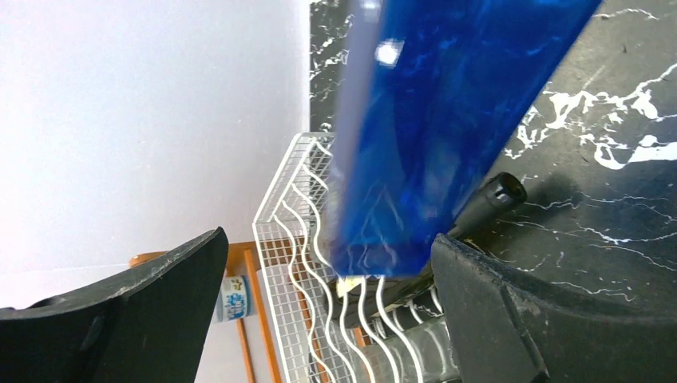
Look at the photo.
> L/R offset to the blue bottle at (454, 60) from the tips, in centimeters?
In the left-right direction, the blue bottle at (454, 60) is displaced from the claw by 3.7 cm to the right.
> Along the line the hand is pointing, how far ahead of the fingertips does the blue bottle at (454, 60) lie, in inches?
The along-axis distance from the fingertips to the blue bottle at (454, 60) works out to 0.3 in.
